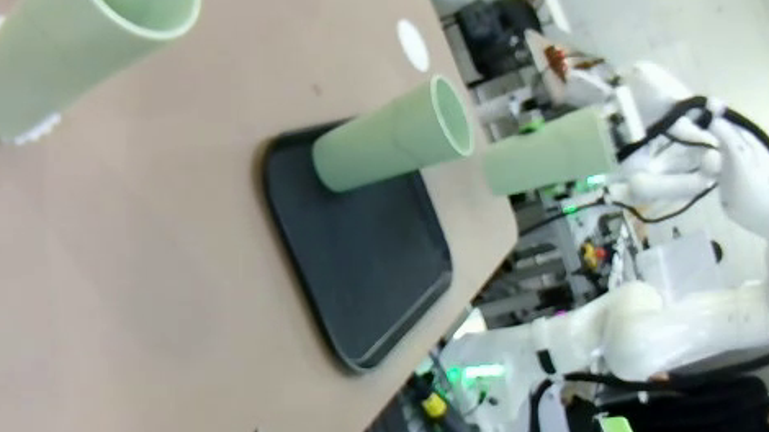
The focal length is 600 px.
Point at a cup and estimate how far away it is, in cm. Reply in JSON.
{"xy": [422, 128], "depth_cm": 56.3}
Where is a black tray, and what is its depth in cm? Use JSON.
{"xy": [367, 247], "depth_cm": 69.5}
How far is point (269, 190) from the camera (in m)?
0.557
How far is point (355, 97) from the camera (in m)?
0.776
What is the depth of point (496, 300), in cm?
291.3
